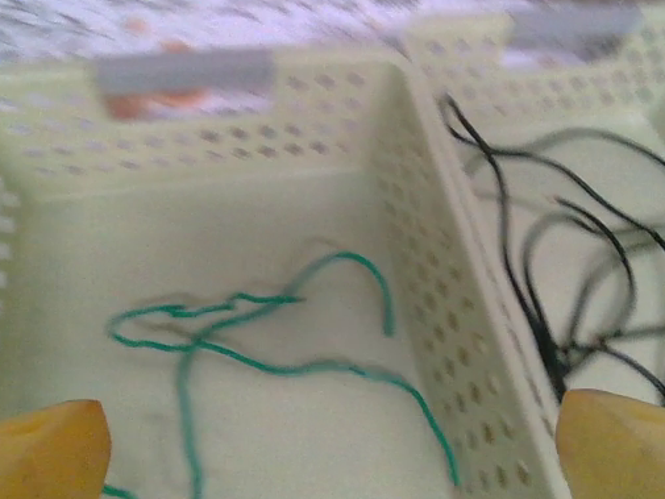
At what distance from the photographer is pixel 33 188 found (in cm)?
26.3

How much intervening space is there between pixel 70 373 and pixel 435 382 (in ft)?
0.551

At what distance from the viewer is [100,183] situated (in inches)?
10.80

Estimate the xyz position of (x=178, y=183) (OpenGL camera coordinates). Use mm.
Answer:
(-87, 37, -285)

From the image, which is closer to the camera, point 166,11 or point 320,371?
point 320,371

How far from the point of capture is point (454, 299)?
0.689 feet

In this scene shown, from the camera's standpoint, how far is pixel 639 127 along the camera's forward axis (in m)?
0.343

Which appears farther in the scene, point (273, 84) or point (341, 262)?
point (341, 262)

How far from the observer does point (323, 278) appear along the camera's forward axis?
271 millimetres

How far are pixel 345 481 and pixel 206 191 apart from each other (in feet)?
0.545

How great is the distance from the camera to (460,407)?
0.214 meters

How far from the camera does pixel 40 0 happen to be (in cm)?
35.4

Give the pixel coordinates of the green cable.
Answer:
[244,358]

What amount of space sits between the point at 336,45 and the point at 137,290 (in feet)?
0.509

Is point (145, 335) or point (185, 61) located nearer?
point (185, 61)

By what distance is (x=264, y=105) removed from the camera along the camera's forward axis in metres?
0.251

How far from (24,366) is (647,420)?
246mm

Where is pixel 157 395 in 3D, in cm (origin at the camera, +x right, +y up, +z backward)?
(-8.0, -6.7, -23.4)
